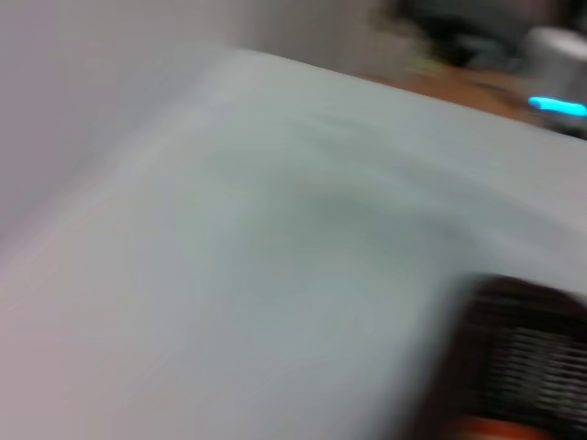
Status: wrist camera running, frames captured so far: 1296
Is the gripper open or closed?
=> Can't tell from this view
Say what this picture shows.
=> It is a very blurry view of a pale surface with a dark, basket-like object in the lower right corner.
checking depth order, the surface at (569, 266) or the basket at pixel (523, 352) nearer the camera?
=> basket at pixel (523, 352)
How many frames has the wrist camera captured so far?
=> It has captured 1296 frames so far.
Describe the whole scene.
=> A large whitish surface fills most of the blurry picture, with a dark brown, basket-like object at the lower right and a patch of orange at the bottom edge. In the upper right background there is a brown area with unclear dark and pale objects, and a bright blue glow.
